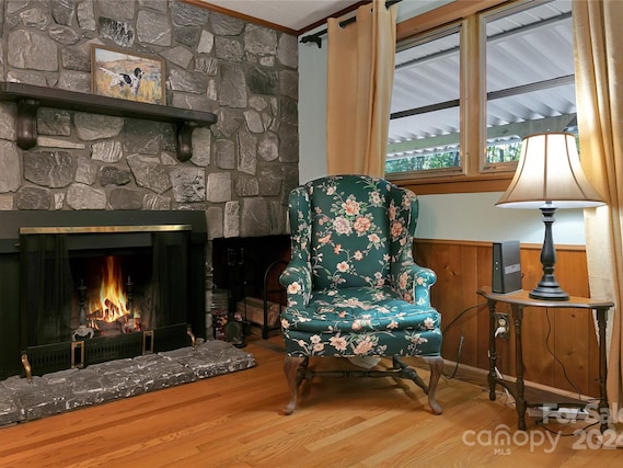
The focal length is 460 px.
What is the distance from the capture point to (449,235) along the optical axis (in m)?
2.68

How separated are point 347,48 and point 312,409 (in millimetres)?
2298

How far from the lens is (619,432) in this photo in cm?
187

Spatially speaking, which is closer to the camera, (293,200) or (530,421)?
(530,421)

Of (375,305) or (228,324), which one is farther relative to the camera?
(228,324)

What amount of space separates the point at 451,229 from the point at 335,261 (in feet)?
2.31

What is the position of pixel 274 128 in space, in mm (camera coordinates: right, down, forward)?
(-280, -791, 3487)

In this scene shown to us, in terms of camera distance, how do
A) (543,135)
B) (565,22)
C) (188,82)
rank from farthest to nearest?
(188,82)
(565,22)
(543,135)

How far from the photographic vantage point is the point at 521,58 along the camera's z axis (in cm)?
254

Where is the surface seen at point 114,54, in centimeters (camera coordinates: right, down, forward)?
(-114, -104, 267)

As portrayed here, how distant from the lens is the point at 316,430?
1.91m

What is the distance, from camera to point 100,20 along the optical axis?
265cm

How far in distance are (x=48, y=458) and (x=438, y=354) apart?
1591 mm

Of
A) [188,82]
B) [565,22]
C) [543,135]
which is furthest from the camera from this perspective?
[188,82]

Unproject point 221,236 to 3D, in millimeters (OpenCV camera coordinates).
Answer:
(-615, 15, 3166)

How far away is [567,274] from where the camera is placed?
2221 millimetres

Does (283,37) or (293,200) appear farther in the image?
(283,37)

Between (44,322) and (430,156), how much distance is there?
239 cm

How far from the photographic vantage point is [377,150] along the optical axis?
9.48 feet

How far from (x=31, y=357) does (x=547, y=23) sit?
10.4 feet

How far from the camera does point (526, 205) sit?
2.07 meters

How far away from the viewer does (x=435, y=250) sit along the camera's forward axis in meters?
2.76

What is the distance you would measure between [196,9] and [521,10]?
199 cm
